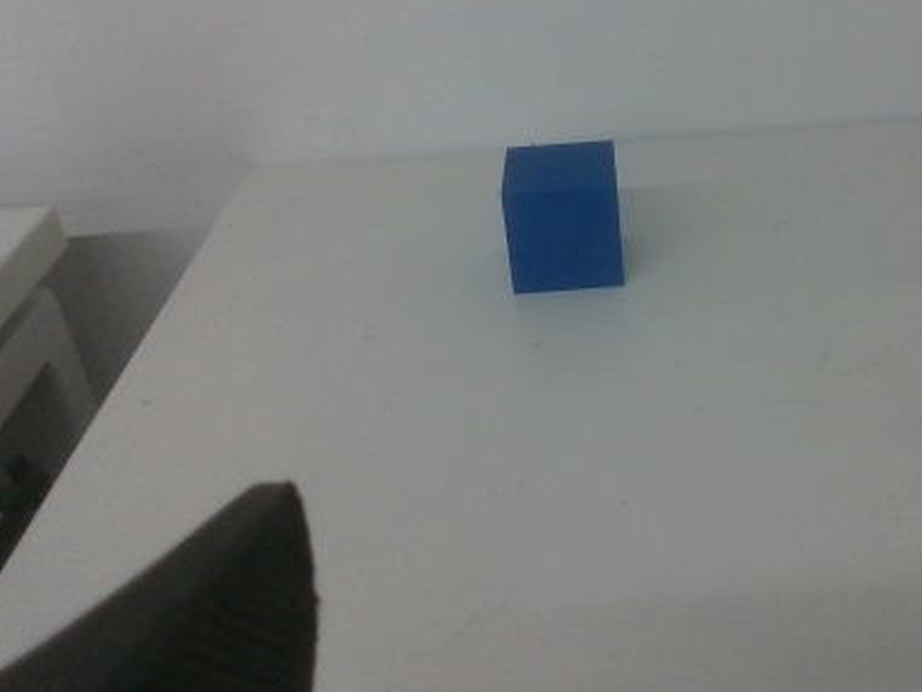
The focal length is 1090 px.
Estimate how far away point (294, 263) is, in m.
0.539
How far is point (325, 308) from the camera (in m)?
0.495
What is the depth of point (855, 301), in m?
0.469
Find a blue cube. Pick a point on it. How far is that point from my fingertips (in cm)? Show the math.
Where the fingertips would meet: at (652, 555), depth ≈ 11.9 cm
Blue cube: at (560, 176), depth ≈ 47.8 cm
Forward = object depth - fingertip depth = 47.8 - 11.9 = 35.9 cm
Right of the fingertips ≈ -2.8 cm
Down from the fingertips ≈ -7.3 cm
Total distance = √(forward² + right² + down²) = √(35.9² + (-2.8)² + (-7.3)²) = 36.7 cm
